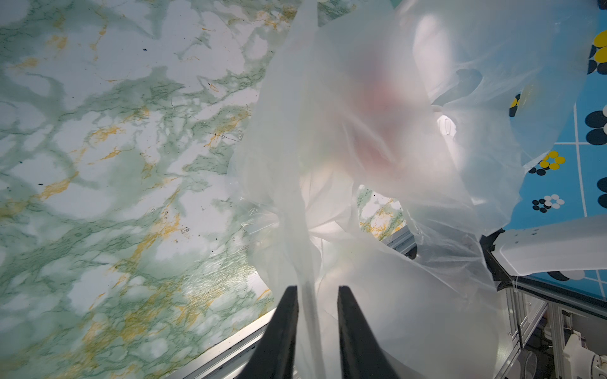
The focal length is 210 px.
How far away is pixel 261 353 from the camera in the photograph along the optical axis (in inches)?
2.42

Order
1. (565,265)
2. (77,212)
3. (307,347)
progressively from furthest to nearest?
(565,265) → (77,212) → (307,347)

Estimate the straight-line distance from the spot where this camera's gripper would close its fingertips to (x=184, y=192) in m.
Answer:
0.25

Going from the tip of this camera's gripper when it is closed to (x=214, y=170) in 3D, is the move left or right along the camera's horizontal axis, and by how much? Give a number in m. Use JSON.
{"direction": "left", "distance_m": 0.135}

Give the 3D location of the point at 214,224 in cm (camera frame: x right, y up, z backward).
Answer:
(-13.5, -6.0, -29.3)

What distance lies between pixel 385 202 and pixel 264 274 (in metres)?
0.28

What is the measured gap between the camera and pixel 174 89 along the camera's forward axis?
0.27 metres

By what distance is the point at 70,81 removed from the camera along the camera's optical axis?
22.5 centimetres

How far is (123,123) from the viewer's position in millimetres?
245

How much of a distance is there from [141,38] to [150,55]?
1.9cm

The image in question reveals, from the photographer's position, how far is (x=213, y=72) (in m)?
0.29

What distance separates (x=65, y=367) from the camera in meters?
0.23

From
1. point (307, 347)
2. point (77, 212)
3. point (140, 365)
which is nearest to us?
point (307, 347)

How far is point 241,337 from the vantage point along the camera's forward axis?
1.027 ft

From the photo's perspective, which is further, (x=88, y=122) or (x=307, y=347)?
(x=88, y=122)

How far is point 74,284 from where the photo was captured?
229 mm

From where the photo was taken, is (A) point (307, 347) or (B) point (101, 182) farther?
(B) point (101, 182)

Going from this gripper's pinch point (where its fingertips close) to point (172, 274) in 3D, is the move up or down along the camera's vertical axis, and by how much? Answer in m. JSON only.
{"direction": "down", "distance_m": 0.065}

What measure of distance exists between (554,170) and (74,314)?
951mm

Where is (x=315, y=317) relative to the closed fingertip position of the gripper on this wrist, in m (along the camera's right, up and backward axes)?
(0.001, -0.004, 0.007)

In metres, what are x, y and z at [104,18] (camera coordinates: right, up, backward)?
(-0.234, 0.166, -0.236)

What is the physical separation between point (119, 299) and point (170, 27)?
31.2 centimetres

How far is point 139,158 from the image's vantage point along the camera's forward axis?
0.829ft

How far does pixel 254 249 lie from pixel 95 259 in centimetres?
17.5

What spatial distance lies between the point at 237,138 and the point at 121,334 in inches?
10.22

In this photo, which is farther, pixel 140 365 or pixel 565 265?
pixel 565 265

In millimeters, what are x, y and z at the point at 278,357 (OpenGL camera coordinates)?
(-10, -48, -60)
